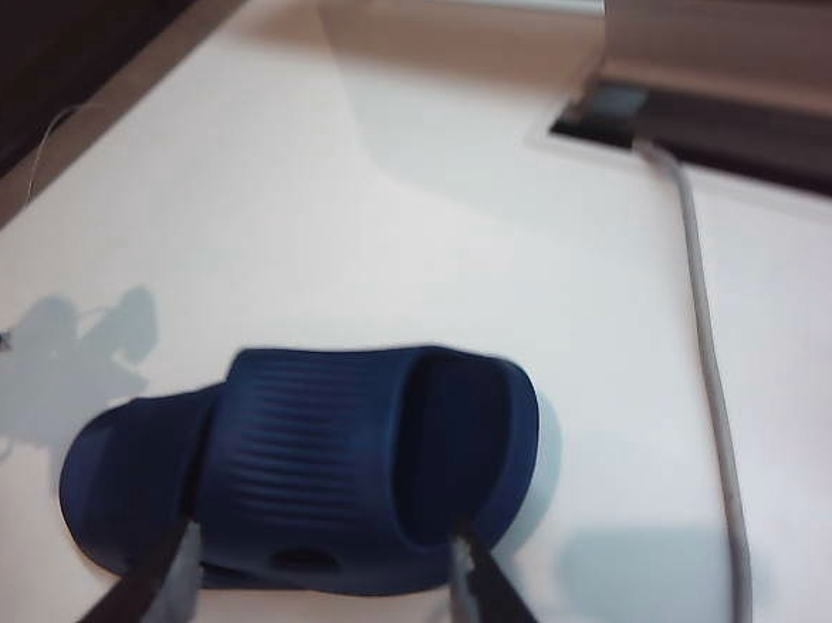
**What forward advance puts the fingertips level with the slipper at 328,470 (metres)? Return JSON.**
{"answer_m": 0.139}

